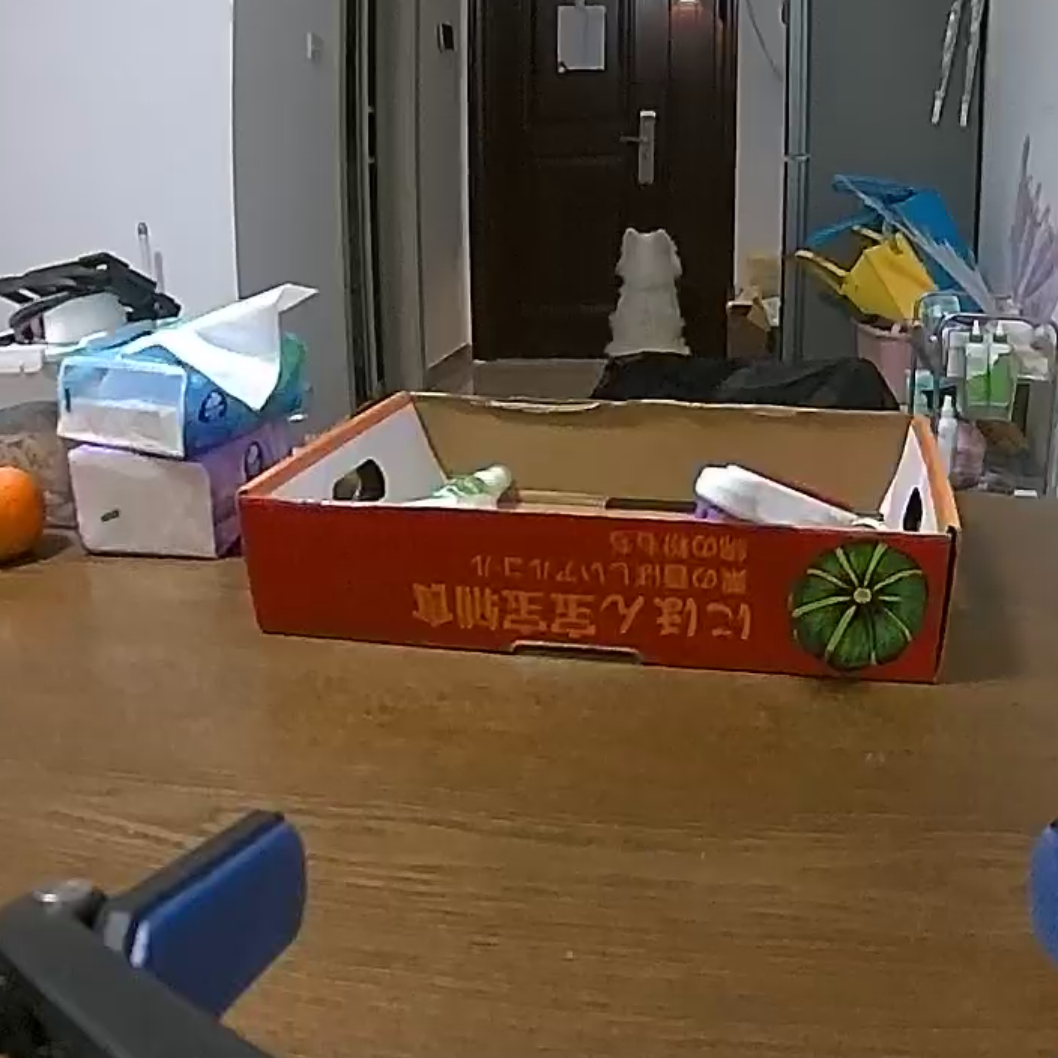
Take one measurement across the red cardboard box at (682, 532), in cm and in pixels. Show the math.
Real span ≈ 32.3 cm
Edges: (239, 501), (953, 551)
Span in pixels = √((953 − 239)² + (551 − 501)²) = 716 px
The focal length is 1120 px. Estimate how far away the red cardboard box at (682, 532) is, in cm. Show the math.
Depth = focal length × real span / span in pixels = 1120 × 32.3 / 716 = 50.5 cm
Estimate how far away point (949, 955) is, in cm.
31.7
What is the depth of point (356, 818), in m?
0.380
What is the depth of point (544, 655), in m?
0.507
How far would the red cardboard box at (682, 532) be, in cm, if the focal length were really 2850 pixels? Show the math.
Depth = focal length × real span / span in pixels = 2850 × 32.3 / 716 = 128.6 cm
